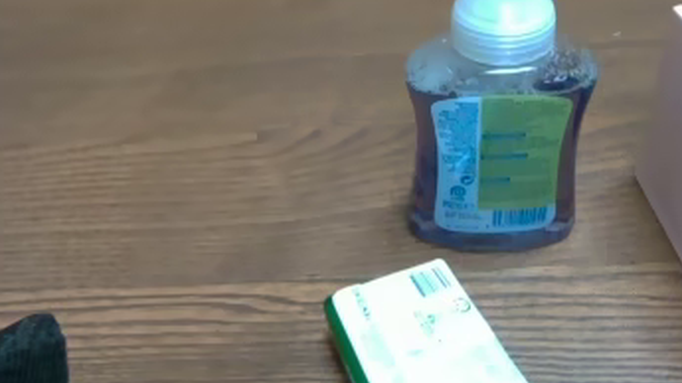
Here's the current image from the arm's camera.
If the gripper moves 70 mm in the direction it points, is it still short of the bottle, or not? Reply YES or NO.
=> YES
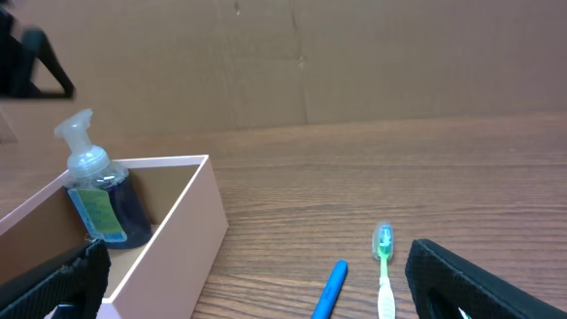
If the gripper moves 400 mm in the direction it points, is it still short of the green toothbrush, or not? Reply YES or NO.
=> NO
